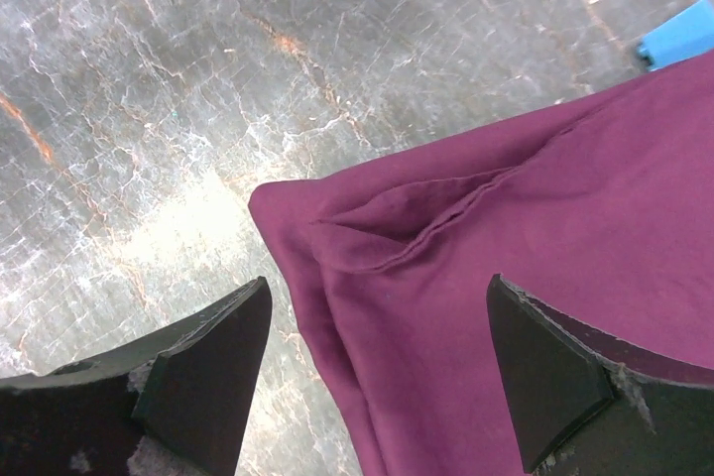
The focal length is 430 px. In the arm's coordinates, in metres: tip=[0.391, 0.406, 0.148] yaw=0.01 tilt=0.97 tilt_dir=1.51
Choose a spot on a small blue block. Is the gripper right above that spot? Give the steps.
Small blue block: at (689, 34)
Spot straight below the gripper: (368, 284)
Gap right in the picture ≈ 0.223 m
Gap up in the picture ≈ 0.168 m
Picture right, in the arm's axes = (cos(yaw), sin(yaw)) = (cos(0.01), sin(0.01)) = (1.000, 0.010)
Picture up, in the arm's axes = (-sin(yaw), cos(yaw)) = (-0.010, 1.000)
Move = gap right * picture right + gap up * picture up = 0.223 * (1.000, 0.010) + 0.168 * (-0.010, 1.000) = (0.221, 0.170) m
New position = tip + move = (0.391, 0.406) + (0.221, 0.170) = (0.612, 0.576) m
Distance to move = sqrt(0.221^2 + 0.170^2) = 0.279 m
Lined up (within 0.02 m)? 0.279 >= 0.02, so no
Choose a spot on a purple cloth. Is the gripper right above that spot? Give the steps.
Purple cloth: at (620, 197)
Spot straight below the gripper: (368, 284)
Gap right in the picture ≈ 0.140 m
Gap up in the picture ≈ 0.047 m
Picture right, in the arm's axes = (cos(yaw), sin(yaw)) = (cos(0.01), sin(0.01)) = (1.000, 0.010)
Picture up, in the arm's axes = (-sin(yaw), cos(yaw)) = (-0.010, 1.000)
Move = gap right * picture right + gap up * picture up = 0.140 * (1.000, 0.010) + 0.047 * (-0.010, 1.000) = (0.140, 0.048) m
New position = tip + move = (0.391, 0.406) + (0.140, 0.048) = (0.531, 0.454) m
Distance to move = sqrt(0.140^2 + 0.048^2) = 0.148 m
Lined up (within 0.02 m)? 0.148 >= 0.02, so no
